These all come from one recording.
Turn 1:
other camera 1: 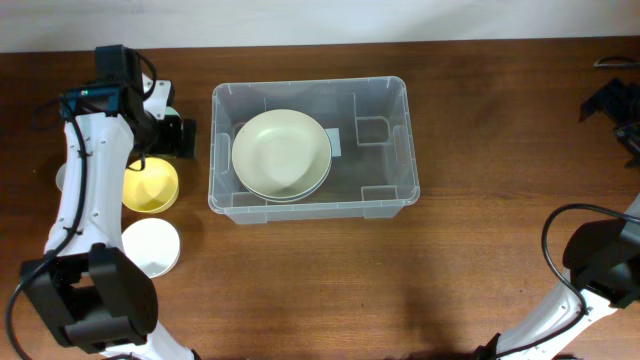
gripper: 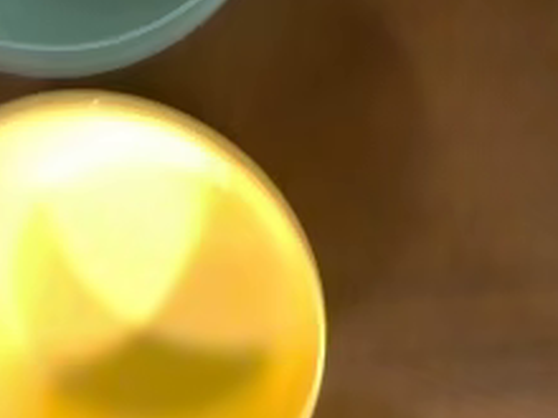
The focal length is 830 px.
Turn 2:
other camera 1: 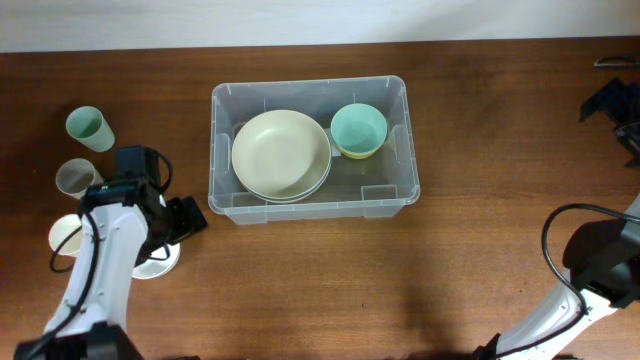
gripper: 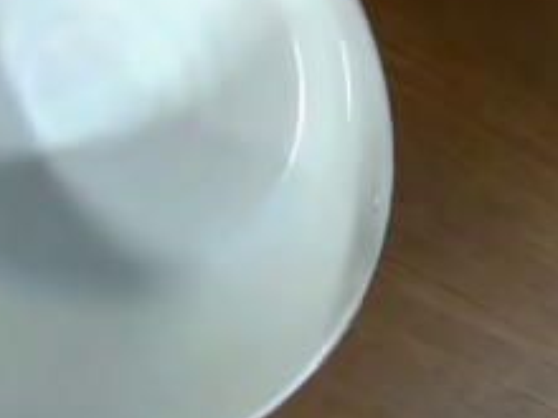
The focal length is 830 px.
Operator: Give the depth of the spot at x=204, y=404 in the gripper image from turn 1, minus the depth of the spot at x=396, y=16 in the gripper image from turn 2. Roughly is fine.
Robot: 10 centimetres
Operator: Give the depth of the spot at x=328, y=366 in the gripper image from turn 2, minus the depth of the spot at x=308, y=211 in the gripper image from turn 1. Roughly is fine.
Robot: -6 centimetres
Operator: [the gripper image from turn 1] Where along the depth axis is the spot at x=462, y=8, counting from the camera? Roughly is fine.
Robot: approx. 24 centimetres
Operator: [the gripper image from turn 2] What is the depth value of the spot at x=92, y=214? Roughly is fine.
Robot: approx. 18 centimetres
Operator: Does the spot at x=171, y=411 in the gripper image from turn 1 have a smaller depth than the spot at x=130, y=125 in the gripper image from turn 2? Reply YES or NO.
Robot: NO
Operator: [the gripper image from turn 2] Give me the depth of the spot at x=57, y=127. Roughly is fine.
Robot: approx. 18 centimetres
